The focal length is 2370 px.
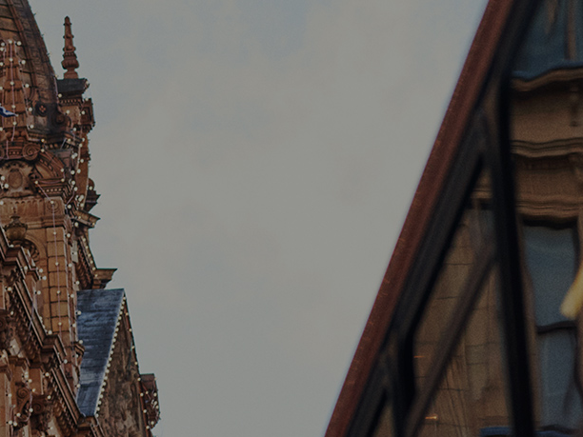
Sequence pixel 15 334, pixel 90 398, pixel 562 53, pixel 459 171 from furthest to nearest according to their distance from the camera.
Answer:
1. pixel 90 398
2. pixel 15 334
3. pixel 459 171
4. pixel 562 53

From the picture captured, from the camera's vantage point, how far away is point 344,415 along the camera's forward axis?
12708 mm

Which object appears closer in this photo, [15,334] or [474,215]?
[474,215]

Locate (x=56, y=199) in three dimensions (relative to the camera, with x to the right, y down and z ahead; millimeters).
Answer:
(-6679, -543, 67208)

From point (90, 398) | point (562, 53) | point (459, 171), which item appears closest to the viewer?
point (562, 53)

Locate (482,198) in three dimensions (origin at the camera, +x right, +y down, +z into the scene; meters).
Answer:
(0.77, -0.08, 9.66)

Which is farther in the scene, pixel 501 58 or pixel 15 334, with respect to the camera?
pixel 15 334

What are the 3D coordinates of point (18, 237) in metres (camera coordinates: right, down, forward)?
(-6.22, 0.43, 53.83)

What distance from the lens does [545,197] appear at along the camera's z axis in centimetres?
885

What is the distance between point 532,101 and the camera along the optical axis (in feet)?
29.6

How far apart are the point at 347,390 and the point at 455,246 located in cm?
274

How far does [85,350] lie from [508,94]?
220 feet

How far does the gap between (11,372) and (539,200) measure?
151 ft

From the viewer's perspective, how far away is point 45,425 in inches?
2275

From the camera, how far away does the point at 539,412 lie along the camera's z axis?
9080 millimetres

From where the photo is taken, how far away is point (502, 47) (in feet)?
31.1

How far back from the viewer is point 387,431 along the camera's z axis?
1156 cm

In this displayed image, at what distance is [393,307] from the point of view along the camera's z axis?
36.7ft

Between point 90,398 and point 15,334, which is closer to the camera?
point 15,334

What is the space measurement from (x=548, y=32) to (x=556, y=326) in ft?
3.53

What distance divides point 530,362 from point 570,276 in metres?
0.69

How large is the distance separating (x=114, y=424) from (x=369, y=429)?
67736mm

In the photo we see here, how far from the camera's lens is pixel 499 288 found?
31.0 ft
